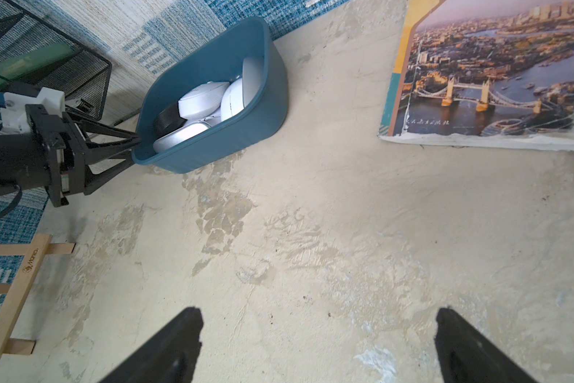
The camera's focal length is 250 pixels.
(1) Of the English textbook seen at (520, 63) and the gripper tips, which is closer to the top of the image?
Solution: the English textbook seen at (520, 63)
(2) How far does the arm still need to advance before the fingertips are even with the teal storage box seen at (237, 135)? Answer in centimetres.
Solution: ~25.4 centimetres
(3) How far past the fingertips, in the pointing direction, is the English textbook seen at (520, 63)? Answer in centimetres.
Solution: ~17.5 centimetres
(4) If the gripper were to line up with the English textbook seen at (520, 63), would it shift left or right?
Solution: right
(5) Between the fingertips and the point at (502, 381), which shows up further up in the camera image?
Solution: the fingertips
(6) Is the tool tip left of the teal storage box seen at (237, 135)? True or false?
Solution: false
